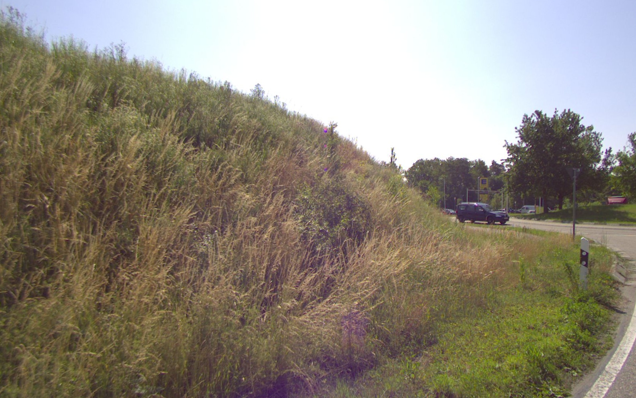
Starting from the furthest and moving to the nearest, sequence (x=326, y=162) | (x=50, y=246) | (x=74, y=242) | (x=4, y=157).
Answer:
1. (x=326, y=162)
2. (x=4, y=157)
3. (x=74, y=242)
4. (x=50, y=246)

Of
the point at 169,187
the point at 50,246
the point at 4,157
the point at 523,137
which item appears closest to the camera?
the point at 50,246

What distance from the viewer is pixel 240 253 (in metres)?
5.47

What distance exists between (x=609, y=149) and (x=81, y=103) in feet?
166

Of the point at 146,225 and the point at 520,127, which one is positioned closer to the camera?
the point at 146,225

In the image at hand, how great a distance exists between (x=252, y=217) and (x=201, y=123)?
3.39m

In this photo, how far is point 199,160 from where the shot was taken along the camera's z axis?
23.2 ft

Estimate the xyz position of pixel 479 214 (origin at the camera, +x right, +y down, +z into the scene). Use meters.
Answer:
(13.06, 1.21, 31.88)

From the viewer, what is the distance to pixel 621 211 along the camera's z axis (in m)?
32.0

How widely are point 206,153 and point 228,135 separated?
2.18 meters

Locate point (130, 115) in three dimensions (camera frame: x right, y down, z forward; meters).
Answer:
(-3.35, -1.44, 7.19)

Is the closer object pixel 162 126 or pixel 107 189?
pixel 107 189

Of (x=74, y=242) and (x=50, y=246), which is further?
(x=74, y=242)

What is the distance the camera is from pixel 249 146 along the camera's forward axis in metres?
9.26

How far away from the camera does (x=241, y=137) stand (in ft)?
30.6

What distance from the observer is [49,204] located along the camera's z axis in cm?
506

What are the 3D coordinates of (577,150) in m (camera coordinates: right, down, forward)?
(23.65, -4.20, 35.92)

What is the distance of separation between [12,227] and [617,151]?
5450 cm

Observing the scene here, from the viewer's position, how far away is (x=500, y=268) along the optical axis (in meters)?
8.59

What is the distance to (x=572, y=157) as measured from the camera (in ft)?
117

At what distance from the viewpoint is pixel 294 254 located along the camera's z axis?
5.57 m

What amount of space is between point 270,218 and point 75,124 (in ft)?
11.1

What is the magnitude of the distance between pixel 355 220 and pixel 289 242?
1.69 m
